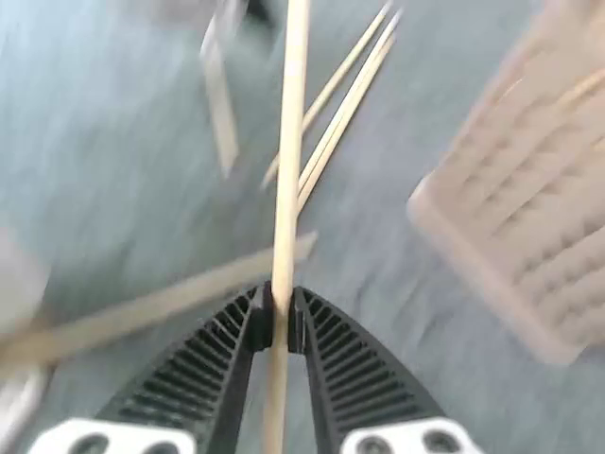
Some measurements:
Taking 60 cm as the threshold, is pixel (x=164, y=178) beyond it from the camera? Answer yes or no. no
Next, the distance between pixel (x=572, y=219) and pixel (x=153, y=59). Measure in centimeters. My estimate is 29 cm.
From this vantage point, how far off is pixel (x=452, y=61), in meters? Somewhere near 0.35 m.
